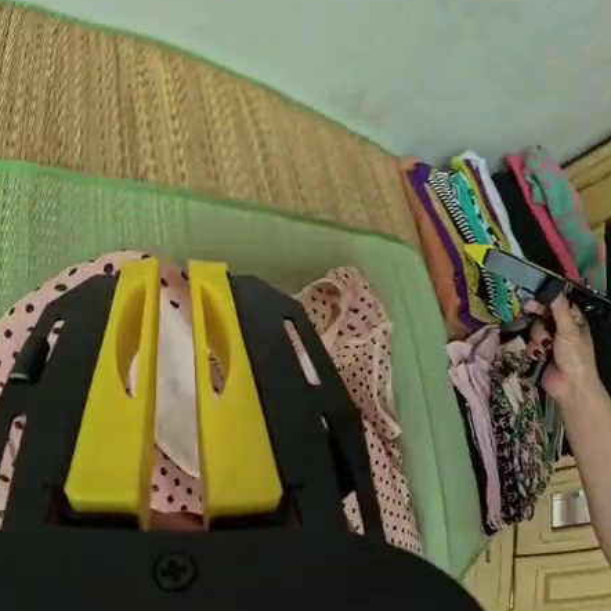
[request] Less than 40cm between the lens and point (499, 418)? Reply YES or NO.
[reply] NO
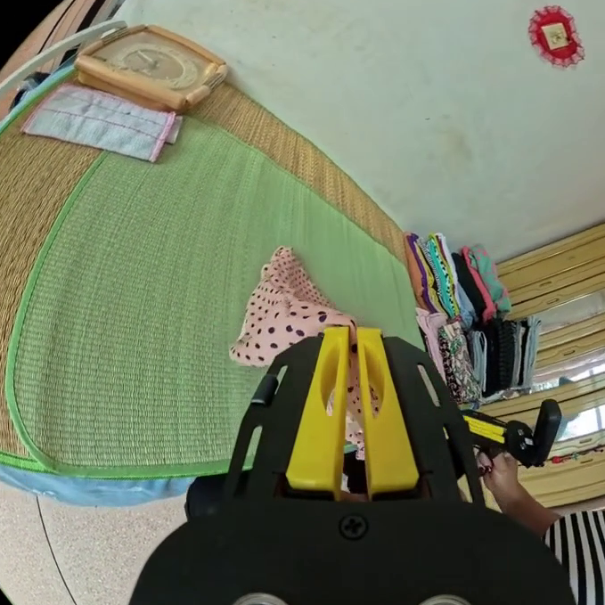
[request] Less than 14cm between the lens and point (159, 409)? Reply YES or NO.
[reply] NO
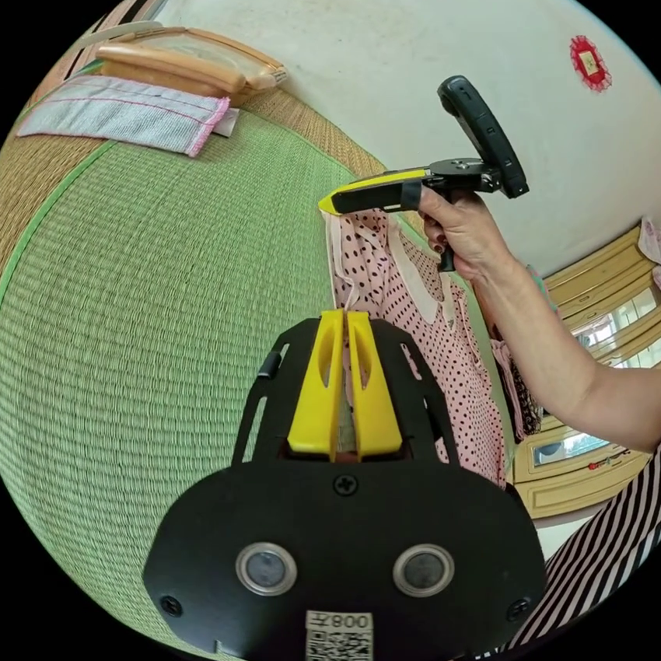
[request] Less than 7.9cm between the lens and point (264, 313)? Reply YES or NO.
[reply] NO
